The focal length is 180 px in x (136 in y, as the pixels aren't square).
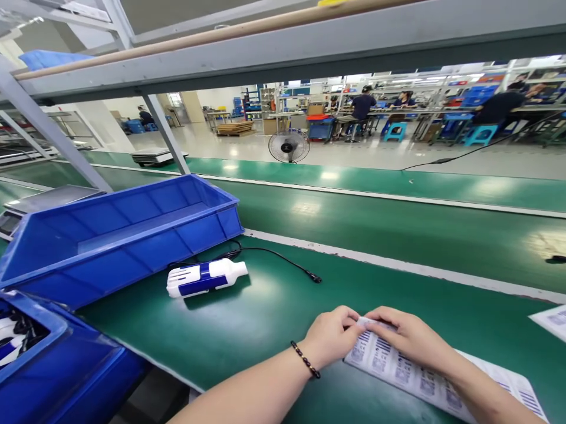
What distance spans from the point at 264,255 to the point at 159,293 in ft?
0.968

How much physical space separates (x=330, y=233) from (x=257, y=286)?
692 mm

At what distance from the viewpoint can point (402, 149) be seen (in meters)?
4.995

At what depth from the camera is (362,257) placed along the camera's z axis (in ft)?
1.726

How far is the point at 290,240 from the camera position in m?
0.578

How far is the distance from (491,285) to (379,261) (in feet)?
0.762

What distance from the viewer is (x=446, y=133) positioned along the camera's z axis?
148.05 inches

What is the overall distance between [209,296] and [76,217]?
559 mm

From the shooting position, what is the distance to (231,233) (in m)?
0.577

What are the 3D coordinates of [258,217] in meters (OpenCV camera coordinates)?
(-0.171, 0.051, 1.278)

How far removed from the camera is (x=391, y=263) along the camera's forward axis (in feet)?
1.671

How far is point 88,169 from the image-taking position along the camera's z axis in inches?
25.93

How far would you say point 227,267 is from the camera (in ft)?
1.361

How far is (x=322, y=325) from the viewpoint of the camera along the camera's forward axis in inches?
12.25

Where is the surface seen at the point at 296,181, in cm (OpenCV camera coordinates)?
(34.1, -105.3, 482.7)

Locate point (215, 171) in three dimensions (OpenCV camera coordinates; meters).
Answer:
(-2.110, -1.654, 5.593)
